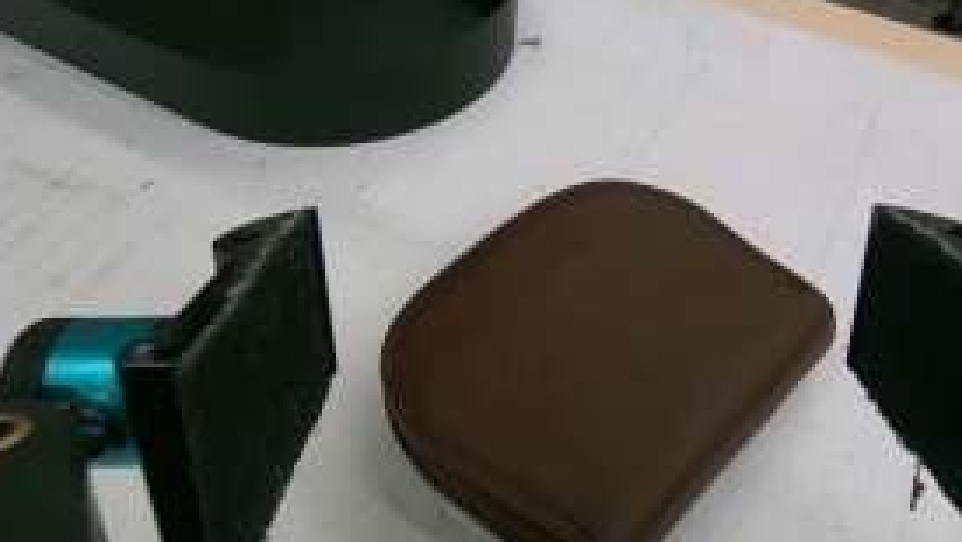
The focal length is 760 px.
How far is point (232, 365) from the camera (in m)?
0.082
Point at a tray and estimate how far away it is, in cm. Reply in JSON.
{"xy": [292, 8], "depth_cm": 33.2}
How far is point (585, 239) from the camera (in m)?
0.208
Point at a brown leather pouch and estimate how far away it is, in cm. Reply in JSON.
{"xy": [606, 344], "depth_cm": 18.4}
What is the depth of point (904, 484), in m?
0.192
